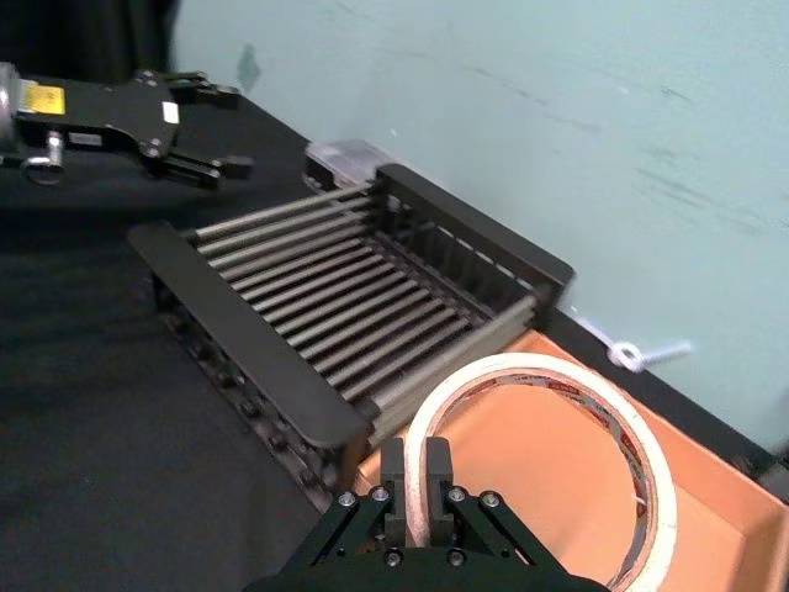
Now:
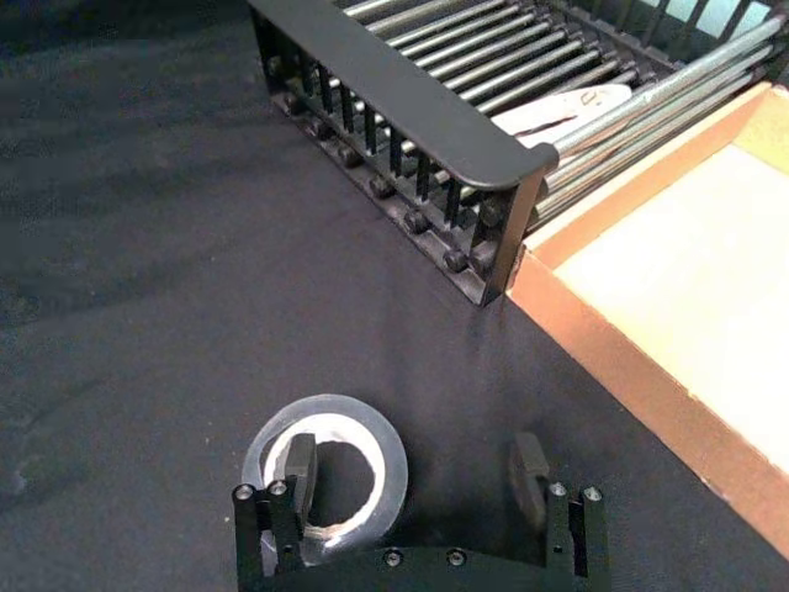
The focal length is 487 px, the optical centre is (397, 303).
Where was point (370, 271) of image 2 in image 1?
[235, 487]
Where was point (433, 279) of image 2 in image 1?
[290, 492]
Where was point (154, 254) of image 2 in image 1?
[23, 476]
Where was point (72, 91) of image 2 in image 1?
out of view
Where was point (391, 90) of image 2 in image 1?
[260, 359]
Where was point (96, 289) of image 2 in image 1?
out of view
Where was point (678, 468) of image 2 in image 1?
out of view
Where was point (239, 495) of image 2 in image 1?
out of view
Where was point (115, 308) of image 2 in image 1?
out of view
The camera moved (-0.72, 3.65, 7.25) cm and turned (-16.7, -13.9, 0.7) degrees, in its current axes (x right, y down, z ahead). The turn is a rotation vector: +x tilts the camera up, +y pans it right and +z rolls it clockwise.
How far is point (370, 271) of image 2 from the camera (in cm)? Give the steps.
Match in image 1: (235, 487)
Lens distortion: small
Corrected for the turn = (235, 487) rotated by (16.7, 13.9, -0.7) degrees = (366, 333)
Shift in y = 333 - 271 = 62 px
Pixels from centre = 333 - 303 = 30 px
Depth = (focal length * move down - pixels from centre * move ahead) / shift = (487 * 3.65 - 30 * 7.25) / 62 = (1777.55 - 217.5) / 62 = 1560.05 / 62 = 25.2 cm
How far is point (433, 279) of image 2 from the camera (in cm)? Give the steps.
Match in image 1: (290, 492)
Lens distortion: small
Corrected for the turn = (290, 492) rotated by (16.7, 13.9, -0.7) degrees = (415, 339)
Shift in y = 339 - 279 = 60 px
Pixels from centre = 339 - 303 = 36 px
Depth = (focal length * move down - pixels from centre * move ahead) / shift = (487 * 3.65 - 36 * 7.25) / 60 = (1777.55 - 261) / 60 = 1516.55 / 60 = 25.3 cm
